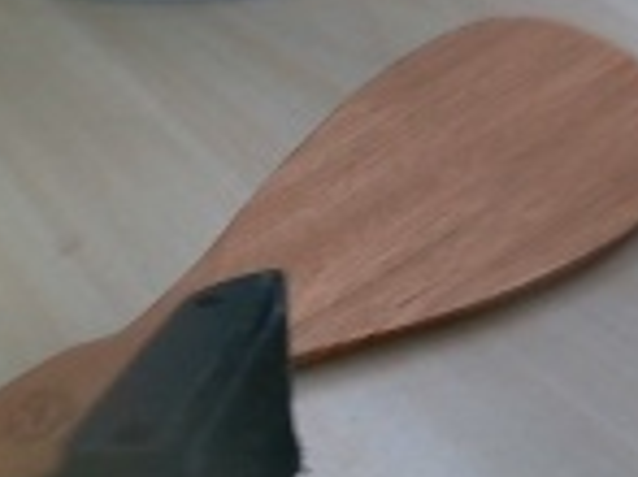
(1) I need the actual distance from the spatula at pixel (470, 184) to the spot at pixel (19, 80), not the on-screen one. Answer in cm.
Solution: roughly 13.1 centimeters
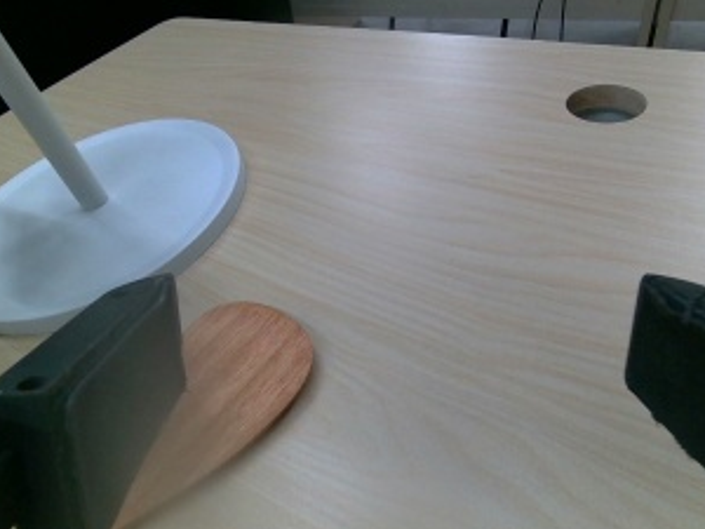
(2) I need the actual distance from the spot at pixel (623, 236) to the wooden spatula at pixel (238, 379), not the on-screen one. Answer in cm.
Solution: roughly 20.0 centimeters
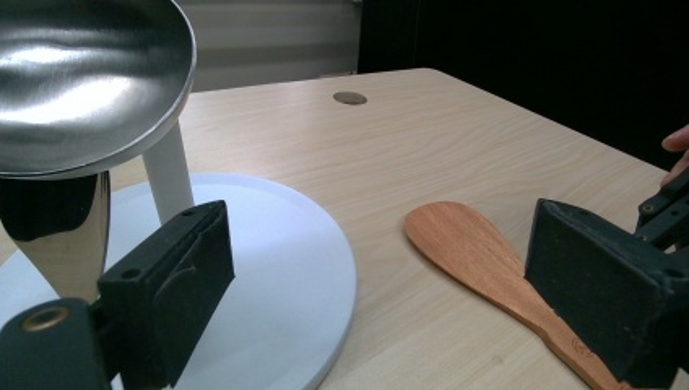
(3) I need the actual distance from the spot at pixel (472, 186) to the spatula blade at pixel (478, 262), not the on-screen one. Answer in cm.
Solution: roughly 11.5 centimeters
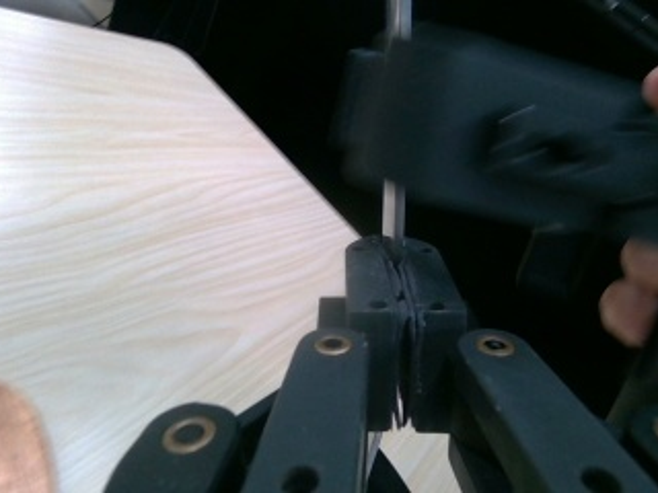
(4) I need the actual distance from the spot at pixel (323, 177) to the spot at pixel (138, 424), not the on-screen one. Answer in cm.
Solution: roughly 109.9 centimeters
